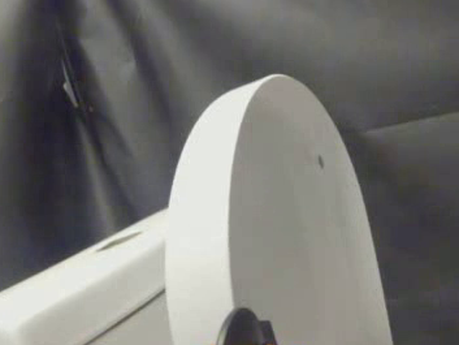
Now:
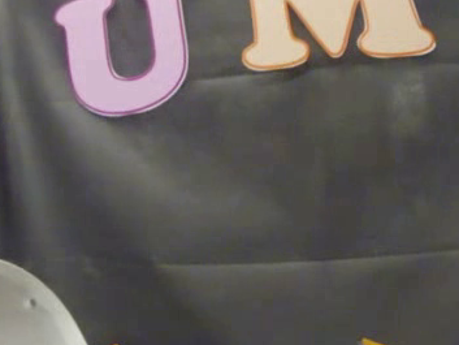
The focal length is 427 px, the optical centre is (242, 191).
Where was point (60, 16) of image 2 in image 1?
out of view
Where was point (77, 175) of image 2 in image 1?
[245, 53]
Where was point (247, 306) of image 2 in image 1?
out of view
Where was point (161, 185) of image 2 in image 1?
[352, 41]
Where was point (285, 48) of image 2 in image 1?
out of view
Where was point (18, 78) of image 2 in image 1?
out of view
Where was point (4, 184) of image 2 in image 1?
[159, 85]
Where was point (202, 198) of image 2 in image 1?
[403, 46]
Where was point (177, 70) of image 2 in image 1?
out of view
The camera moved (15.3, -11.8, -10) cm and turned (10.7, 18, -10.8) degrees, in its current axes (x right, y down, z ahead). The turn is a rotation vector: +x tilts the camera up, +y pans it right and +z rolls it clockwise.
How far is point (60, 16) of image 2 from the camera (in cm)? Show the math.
Same point in image 1: out of view, so can't triangulate
Depth by eye ≈ 82.2 cm
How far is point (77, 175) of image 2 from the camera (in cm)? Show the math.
Same point in image 1: (245, 53)
Lens distortion: too large to triangulate
Depth by eye ≈ 82.3 cm
